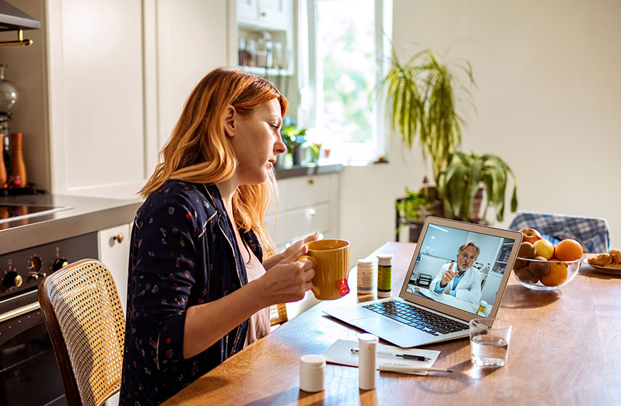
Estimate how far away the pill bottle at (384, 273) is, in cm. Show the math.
Edges: (384, 254), (384, 297)
True span ≈ 11.4 cm
Span in pixels = 297 - 254 = 43 px
Focal length ≈ 590 px
Distance = focal length * true span / span in pixels = 590 * 11.4 / 43 = 156.4 cm
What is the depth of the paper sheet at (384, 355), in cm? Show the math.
Edges: (324, 350), (434, 363)
True span ≈ 20.8 cm
Span in pixels = sqrt((434 - 324)^2 + (363 - 350)^2) = 111 px
Distance = focal length * true span / span in pixels = 590 * 20.8 / 111 = 110.6 cm
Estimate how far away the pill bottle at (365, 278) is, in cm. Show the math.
Edges: (365, 258), (365, 294)
True span ≈ 9.6 cm
Span in pixels = 294 - 258 = 36 px
Distance = focal length * true span / span in pixels = 590 * 9.6 / 36 = 157.3 cm
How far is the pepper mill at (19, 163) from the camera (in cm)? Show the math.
Edges: (15, 132), (20, 187)
True span ≈ 22.1 cm
Span in pixels = sqrt((20 - 15)^2 + (187 - 132)^2) = 55 px
Distance = focal length * true span / span in pixels = 590 * 22.1 / 55 = 237.1 cm
